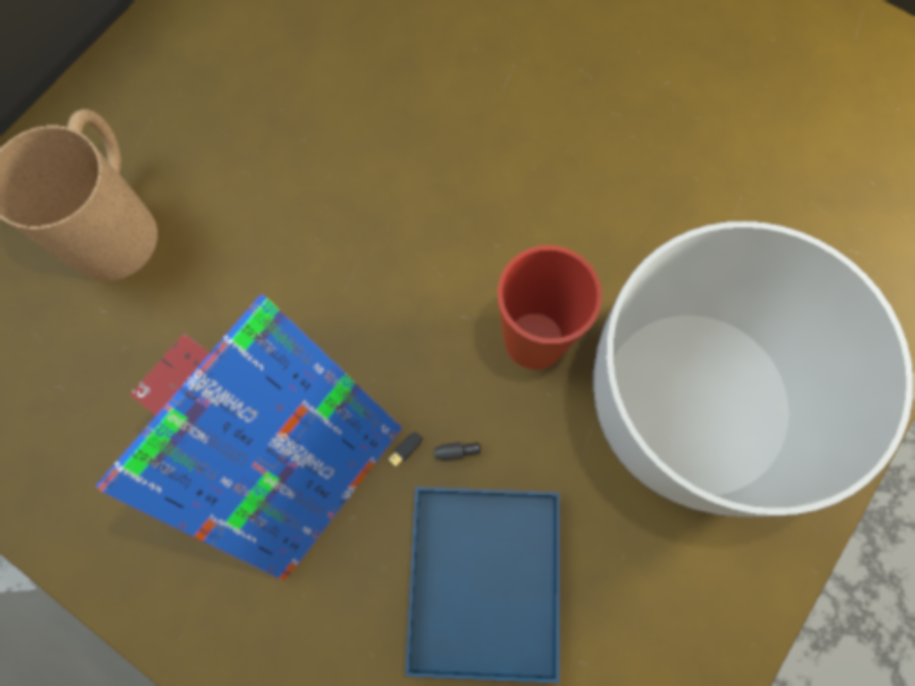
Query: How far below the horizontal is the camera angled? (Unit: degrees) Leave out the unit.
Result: 74
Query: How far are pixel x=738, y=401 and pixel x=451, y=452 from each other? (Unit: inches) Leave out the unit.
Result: 9
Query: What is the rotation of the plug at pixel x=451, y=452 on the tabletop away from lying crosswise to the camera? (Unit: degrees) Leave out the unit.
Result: 7
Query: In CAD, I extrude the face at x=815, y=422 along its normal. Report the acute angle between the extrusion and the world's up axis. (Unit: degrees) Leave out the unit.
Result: 77
